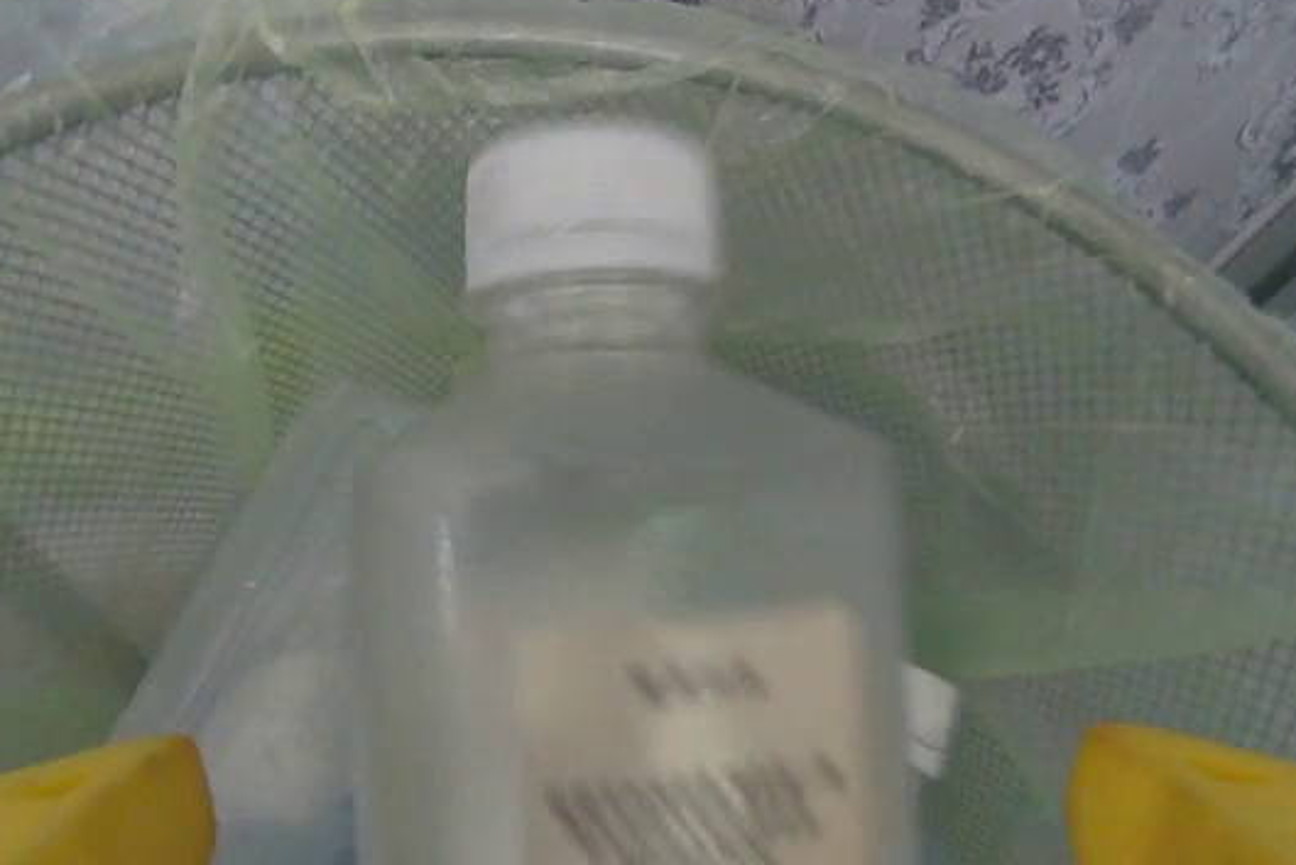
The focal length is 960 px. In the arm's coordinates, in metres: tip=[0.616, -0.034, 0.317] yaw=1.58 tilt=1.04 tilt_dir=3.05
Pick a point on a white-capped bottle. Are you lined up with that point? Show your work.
White-capped bottle: pixel (635, 795)
Going straight down, the gripper lands at: (630, 794)
Gap right in the picture ≈ 0.001 m
Gap up in the picture ≈ 0.000 m
Picture right, in the arm's axes = (cos(yaw), sin(yaw)) = (cos(1.58), sin(1.58)) = (-0.009, 1.000)
Picture up, in the arm's axes = (-sin(yaw), cos(yaw)) = (-1.000, -0.009)
Move = gap right × picture right + gap up × picture up = 0.001 × (-0.009, 1.000) + 0.000 × (-1.000, -0.009) = (0.000, 0.001) m
Target = tip + move = (0.616, -0.034) + (0.000, 0.001) = (0.616, -0.033) m
Distance to move = √(0.000² + 0.001²) = 0.001 m
Lined up (within 0.02 m)? 0.001 < 0.02, so yes
